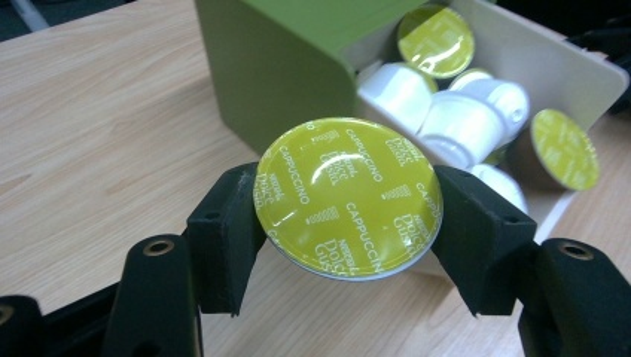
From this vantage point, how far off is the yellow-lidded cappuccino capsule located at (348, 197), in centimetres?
9.3 centimetres.

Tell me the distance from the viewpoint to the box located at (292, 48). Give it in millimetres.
159 millimetres.

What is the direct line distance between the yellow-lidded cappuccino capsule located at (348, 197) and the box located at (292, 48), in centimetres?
9.8 centimetres.

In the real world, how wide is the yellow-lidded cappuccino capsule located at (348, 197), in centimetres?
5.4 centimetres.

